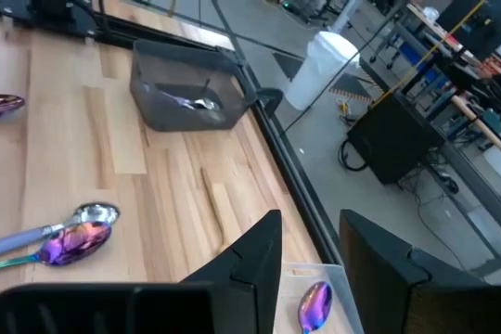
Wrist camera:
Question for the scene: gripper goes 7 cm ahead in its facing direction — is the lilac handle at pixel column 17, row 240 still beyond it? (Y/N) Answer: Y.
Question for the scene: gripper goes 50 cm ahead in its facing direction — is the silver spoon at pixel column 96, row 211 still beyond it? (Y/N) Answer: N.
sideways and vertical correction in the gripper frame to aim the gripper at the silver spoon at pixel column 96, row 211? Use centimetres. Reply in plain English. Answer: The in-plane displacement from the gripper axis to the silver spoon at pixel column 96, row 211 amounts to 23.9 cm to the left and 11.8 cm down.
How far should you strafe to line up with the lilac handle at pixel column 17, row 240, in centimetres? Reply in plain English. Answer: I need to move sideways to line up with the lilac handle at pixel column 17, row 240, and the move is 28.0 cm to the left.
